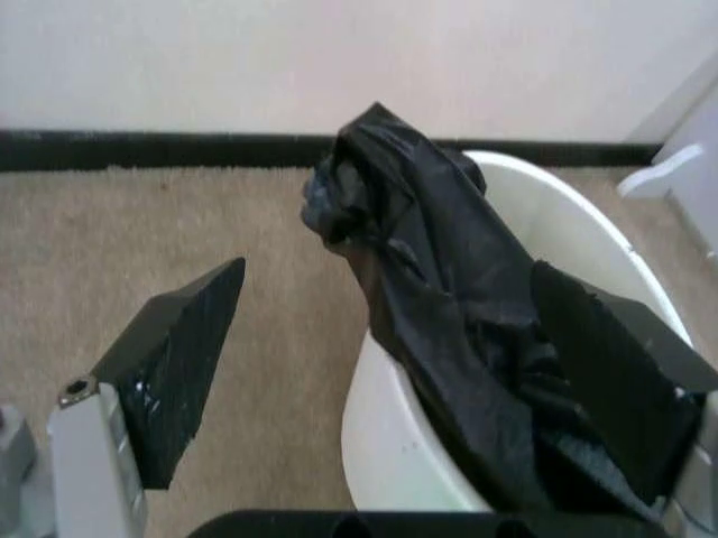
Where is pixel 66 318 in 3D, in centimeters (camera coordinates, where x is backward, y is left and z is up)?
(-44.6, 36.2, -4.1)

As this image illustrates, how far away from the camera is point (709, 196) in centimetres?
78.2

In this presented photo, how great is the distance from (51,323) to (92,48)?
26.0 cm

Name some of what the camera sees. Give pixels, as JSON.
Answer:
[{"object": "garbage bag", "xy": [449, 291]}, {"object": "trash bin", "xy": [393, 448]}]

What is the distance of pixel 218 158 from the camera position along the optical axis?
59.3 cm

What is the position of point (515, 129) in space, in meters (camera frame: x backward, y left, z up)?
(-0.727, -0.323, 0.221)

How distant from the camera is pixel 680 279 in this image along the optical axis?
780 millimetres

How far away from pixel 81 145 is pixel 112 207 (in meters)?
0.078

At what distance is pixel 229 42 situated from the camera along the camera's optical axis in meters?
0.478

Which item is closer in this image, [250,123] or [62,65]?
[62,65]

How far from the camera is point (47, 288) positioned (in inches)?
17.92

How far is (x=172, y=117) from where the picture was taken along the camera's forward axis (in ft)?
1.739

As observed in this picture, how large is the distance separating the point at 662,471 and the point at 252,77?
1.810ft

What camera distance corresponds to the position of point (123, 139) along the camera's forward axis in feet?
1.731

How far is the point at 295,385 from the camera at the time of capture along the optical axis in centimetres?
48.3

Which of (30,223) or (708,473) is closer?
(708,473)

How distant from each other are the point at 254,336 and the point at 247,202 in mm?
183

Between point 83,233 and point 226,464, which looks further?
point 83,233
